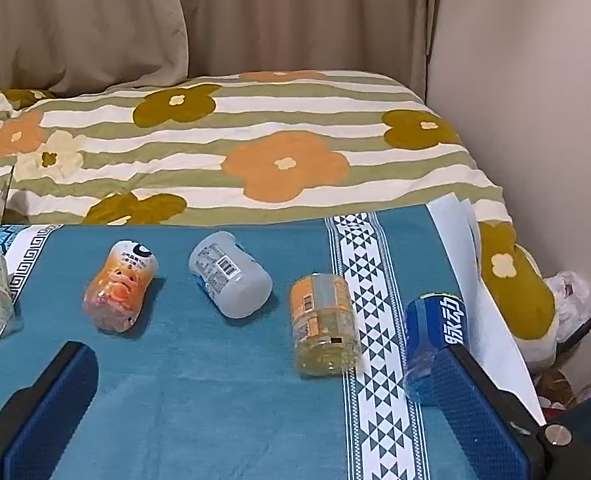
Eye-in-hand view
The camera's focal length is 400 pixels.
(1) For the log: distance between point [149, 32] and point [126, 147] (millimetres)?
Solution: 529 mm.
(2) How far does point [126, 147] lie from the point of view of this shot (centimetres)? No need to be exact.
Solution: 103 cm.
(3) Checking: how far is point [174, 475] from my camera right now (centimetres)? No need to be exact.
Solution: 29 cm.
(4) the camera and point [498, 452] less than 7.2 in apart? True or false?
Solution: True.
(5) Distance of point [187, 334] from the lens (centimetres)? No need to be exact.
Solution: 40 cm.
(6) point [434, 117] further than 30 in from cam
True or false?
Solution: True.
